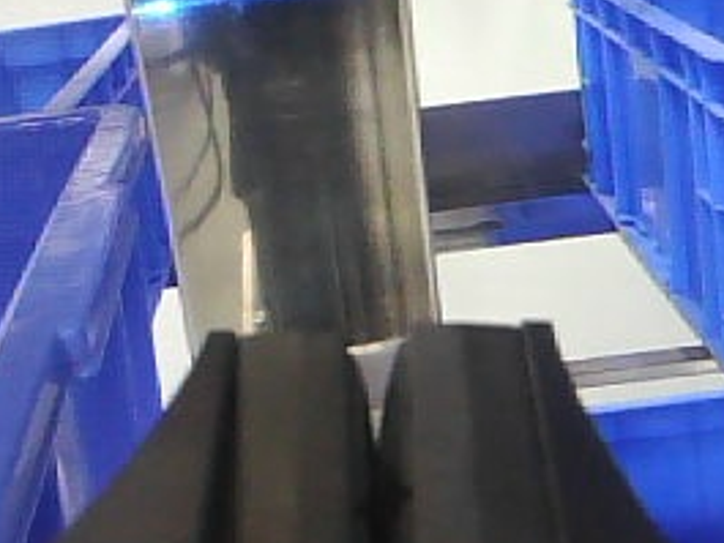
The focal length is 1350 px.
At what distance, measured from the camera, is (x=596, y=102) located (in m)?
0.840

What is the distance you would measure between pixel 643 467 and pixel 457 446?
88.4 centimetres

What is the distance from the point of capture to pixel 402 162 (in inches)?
8.23

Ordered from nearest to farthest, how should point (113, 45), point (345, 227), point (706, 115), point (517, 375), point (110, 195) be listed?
point (517, 375) → point (345, 227) → point (110, 195) → point (706, 115) → point (113, 45)

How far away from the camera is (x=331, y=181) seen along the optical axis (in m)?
0.197

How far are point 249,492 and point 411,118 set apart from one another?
116 millimetres

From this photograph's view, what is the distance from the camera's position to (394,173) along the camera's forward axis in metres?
0.207

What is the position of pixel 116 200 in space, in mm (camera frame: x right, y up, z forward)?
(-75, 22, 419)

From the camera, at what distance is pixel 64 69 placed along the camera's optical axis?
3.060 ft

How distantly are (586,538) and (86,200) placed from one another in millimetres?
348

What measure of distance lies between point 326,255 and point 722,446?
79.0 centimetres

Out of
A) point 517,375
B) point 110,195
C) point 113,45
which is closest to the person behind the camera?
point 517,375

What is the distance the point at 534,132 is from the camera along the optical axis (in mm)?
955

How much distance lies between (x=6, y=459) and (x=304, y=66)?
4.37 inches

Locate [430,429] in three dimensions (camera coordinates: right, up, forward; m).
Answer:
(0.005, -0.012, 0.103)

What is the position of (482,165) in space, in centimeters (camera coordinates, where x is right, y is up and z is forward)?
(8.5, 7.5, 94.5)

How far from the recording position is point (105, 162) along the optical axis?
0.458 meters

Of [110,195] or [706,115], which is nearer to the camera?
[110,195]

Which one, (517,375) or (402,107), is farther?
(402,107)

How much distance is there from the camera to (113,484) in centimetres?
10.7

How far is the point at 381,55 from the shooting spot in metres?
0.211

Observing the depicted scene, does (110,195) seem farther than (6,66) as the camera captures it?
No
